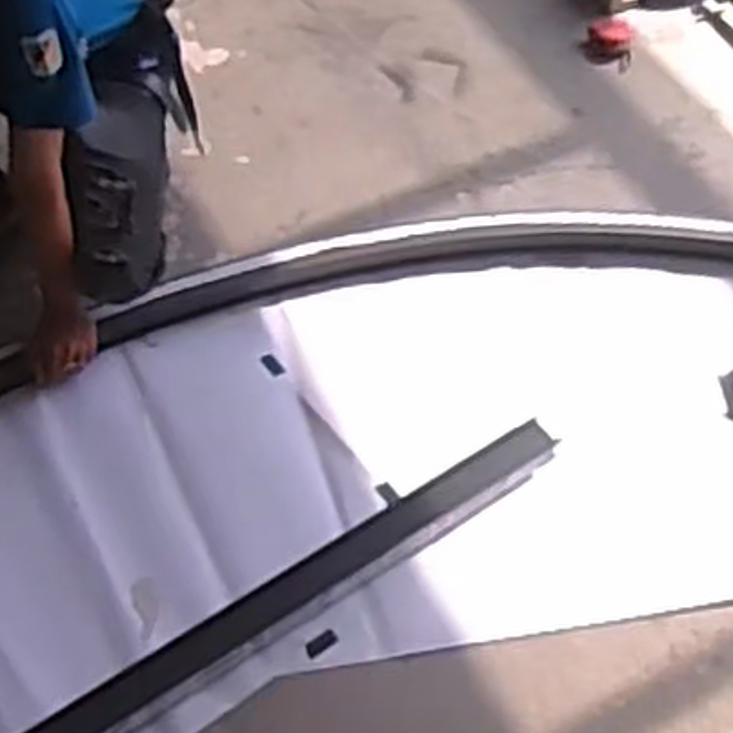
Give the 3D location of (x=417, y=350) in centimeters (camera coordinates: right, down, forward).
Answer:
(8.2, -2.7, 193.9)

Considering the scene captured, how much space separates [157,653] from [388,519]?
369mm

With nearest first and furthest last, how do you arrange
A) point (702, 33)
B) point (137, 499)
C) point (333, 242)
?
point (137, 499) < point (333, 242) < point (702, 33)

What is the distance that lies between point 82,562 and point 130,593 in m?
0.084

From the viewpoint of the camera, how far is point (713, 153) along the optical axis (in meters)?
2.219

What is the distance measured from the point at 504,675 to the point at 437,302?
0.669 meters

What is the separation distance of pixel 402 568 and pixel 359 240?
2.105 feet

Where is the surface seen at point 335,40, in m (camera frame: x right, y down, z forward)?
(-0.063, -0.666, 2.444)

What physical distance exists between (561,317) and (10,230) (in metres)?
0.955

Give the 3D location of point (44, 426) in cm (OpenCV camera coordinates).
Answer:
(-49.4, 9.1, 187.2)

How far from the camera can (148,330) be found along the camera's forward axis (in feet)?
6.519

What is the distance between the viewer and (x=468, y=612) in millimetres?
1656

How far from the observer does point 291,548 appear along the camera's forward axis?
1740mm

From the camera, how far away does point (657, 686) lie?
5.230 ft

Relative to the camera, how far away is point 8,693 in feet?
5.217

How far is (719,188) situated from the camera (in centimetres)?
218.3

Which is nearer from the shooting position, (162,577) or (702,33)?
(162,577)

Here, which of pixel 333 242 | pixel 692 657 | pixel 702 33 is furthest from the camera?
pixel 702 33

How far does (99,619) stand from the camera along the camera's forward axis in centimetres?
166.2

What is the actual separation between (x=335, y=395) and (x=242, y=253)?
1.128 feet

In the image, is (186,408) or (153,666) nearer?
(153,666)

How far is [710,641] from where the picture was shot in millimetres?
1627

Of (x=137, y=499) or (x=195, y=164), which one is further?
(x=195, y=164)
